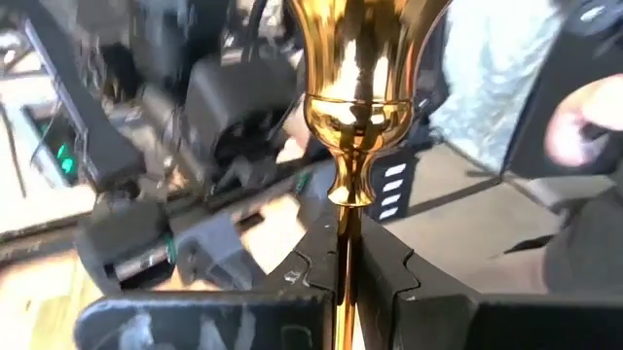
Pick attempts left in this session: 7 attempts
<question>Tell me how far into the scene the cup near x=355, y=110 sits, measured from the camera. Give it in mm. Use a full sentence.</question>
<answer>The camera sees the cup near x=355, y=110 at a depth of 80mm.</answer>
<question>What depth does the camera see the surface at x=28, y=262 at in mm? Use a full sentence.</question>
<answer>From the viewpoint of this photo, the surface at x=28, y=262 is 511mm away.</answer>
<question>When you look at this photo, can you tell me which of the two, the surface at x=364, y=51 or the surface at x=79, y=214, is positioned farther away from the camera that took it? Use a full sentence.</question>
<answer>Of the surface at x=364, y=51 and the surface at x=79, y=214, the more remote from the camera is the surface at x=79, y=214.</answer>
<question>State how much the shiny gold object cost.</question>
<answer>I can't tell what the gold object cost from a photo.</answer>
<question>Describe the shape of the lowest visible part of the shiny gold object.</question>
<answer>A thin, straight rod.</answer>
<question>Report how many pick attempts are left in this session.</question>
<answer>7 attempts</answer>
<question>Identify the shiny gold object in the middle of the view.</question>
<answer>It looks like a trophy cup or goblet with a long stem.</answer>
